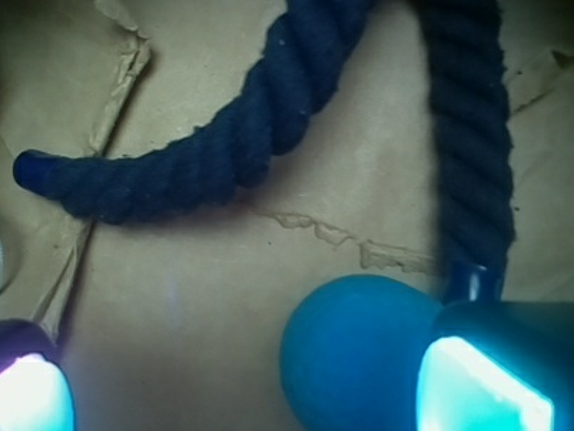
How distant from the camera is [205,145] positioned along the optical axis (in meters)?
0.098

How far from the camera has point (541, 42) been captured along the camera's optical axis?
0.127 meters

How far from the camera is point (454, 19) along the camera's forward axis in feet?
0.384

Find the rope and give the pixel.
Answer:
(314,33)

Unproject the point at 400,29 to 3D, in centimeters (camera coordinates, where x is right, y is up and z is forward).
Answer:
(3.2, 5.1, 13.2)

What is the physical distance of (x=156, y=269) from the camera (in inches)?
5.13

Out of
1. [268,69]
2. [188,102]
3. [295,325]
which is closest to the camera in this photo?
[268,69]

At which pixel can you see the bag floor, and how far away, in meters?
[198,310], 0.130 meters

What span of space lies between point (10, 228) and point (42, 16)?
0.064m

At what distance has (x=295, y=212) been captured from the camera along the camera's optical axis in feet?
0.431

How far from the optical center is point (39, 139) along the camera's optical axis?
12.9 cm

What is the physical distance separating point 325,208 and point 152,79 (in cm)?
6.1

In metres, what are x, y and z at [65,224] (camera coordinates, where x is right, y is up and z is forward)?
(-0.062, -0.003, 0.126)

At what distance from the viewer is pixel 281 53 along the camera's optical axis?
88mm

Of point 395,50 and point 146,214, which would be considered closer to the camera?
point 146,214

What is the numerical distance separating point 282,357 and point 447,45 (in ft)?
0.280

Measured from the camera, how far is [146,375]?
0.130m

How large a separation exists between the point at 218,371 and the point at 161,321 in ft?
0.068

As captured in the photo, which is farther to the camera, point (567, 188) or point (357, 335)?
point (567, 188)
